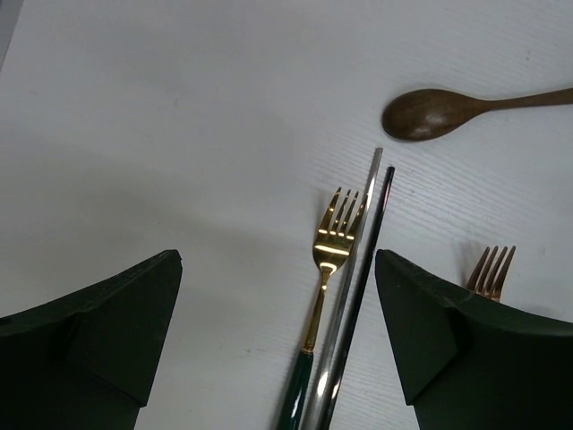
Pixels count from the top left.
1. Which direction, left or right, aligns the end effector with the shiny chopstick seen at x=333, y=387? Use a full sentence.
In the photo, the shiny chopstick seen at x=333, y=387 is found to the right of the gripper.
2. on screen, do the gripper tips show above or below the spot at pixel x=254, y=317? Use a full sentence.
The gripper tips appear above the spot at pixel x=254, y=317 in the camera image.
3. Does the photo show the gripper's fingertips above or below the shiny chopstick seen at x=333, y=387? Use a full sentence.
The gripper's fingertips appear above the shiny chopstick seen at x=333, y=387 in the photo.
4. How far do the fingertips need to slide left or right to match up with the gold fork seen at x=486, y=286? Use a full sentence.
With respect to the gripper tips, the lateral displacement of the gold fork seen at x=486, y=286 is 5.5 inches to the right.
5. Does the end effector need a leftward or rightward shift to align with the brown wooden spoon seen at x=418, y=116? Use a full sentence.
Horizontally, the brown wooden spoon seen at x=418, y=116 is offset from the gripper to the right.
